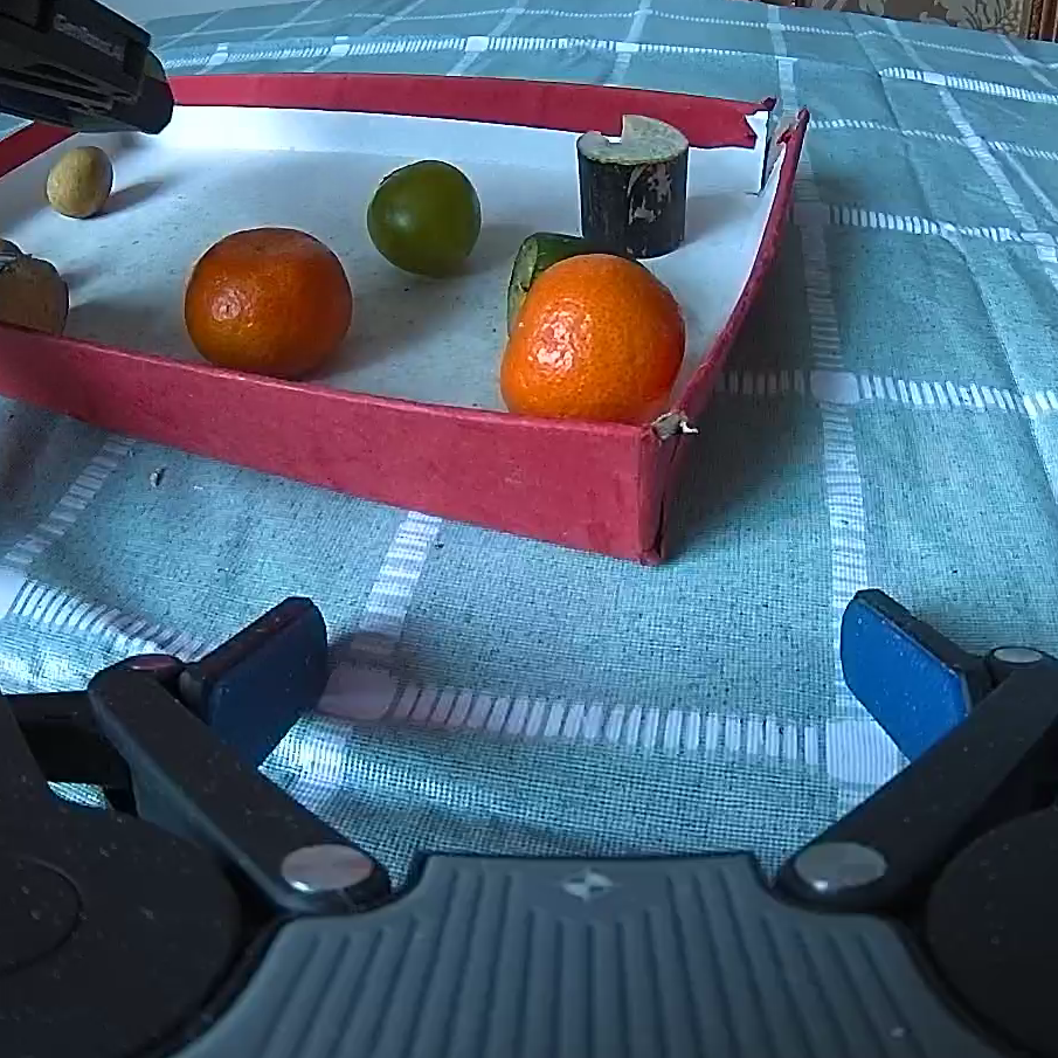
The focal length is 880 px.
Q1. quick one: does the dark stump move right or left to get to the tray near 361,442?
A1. Left.

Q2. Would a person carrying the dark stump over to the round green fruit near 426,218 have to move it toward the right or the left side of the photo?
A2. Left.

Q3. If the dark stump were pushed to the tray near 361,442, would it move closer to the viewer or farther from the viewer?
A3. Closer.

